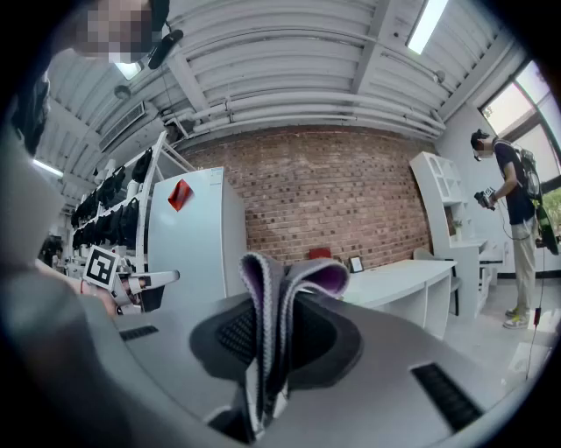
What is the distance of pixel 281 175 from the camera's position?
133.2 cm

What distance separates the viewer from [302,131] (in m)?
1.45

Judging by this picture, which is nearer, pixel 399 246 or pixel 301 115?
pixel 399 246

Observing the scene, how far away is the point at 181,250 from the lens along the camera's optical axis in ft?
1.91

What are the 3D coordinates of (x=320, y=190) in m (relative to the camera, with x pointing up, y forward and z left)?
(0.356, 1.290, -0.379)

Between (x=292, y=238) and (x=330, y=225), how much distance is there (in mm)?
385

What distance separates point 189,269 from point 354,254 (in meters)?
1.31

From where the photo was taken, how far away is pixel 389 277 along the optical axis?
74.7 centimetres

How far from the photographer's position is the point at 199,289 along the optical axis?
550mm

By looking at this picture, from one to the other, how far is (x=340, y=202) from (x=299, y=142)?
867mm

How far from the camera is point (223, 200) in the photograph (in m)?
0.66

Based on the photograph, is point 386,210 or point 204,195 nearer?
point 204,195

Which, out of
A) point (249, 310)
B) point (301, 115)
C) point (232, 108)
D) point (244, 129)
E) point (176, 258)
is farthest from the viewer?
point (244, 129)

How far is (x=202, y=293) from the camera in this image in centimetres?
54.7

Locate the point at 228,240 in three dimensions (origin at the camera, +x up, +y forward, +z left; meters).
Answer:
(-0.083, 0.694, 0.302)

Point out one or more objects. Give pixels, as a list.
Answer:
- cloth (287, 285)

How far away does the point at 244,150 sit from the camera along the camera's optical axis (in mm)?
1416

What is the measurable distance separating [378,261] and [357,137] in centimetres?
155.0
